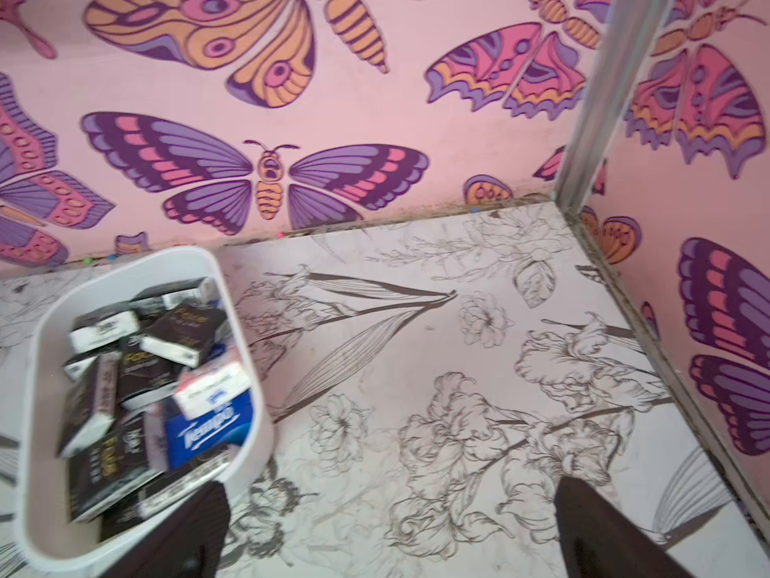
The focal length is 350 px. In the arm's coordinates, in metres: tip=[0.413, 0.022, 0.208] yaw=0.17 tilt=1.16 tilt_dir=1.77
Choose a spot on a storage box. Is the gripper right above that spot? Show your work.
Storage box: pixel (36, 374)
Where the gripper would land: (409, 567)
Offset right in the picture ≈ -0.304 m
Offset up in the picture ≈ 0.113 m
Picture right, in the arm's axes = (cos(yaw), sin(yaw)) = (cos(0.17), sin(0.17)) = (0.986, 0.169)
Picture up, in the arm's axes = (-sin(yaw), cos(yaw)) = (-0.169, 0.986)
Move = offset right · picture right + offset up · picture up = -0.304 · (0.986, 0.169) + 0.113 · (-0.169, 0.986) = (-0.319, 0.060) m
New position = tip + move = (0.413, 0.022) + (-0.319, 0.060) = (0.094, 0.082) m
Distance to move = √((-0.319)² + 0.060²) = 0.325 m
Lined up (within 0.02 m)? 0.325 ≥ 0.02, so no
